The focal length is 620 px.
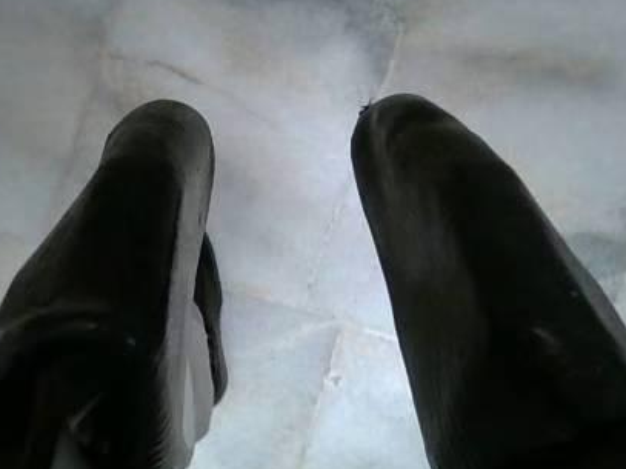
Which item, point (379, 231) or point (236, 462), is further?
point (236, 462)

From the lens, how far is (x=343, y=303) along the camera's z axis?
66.7cm

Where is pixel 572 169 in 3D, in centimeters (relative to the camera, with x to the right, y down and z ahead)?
(27.9, -7.1, 68.7)

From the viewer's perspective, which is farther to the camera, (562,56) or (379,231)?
(562,56)

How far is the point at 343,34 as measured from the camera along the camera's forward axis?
2.079 ft

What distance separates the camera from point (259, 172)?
64.0 cm

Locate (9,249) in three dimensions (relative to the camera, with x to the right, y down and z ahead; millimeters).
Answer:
(-307, 15, 610)

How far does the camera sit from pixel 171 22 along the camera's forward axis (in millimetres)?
610

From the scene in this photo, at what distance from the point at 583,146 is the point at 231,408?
0.47 meters

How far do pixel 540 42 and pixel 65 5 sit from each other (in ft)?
1.62

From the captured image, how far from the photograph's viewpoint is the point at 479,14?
0.65 m

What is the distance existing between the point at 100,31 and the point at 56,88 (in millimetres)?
73

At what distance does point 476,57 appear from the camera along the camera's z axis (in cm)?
65.5

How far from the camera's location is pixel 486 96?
2.172 ft

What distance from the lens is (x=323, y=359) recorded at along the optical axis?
0.67 metres

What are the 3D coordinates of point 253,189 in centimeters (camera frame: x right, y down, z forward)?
(-6.3, -4.7, 64.2)

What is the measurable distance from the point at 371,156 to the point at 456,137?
0.01 metres

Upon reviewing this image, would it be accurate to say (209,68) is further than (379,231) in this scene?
Yes

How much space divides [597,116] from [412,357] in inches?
26.82

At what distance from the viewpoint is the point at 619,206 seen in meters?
0.70

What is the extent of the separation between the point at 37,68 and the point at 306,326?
38.2cm
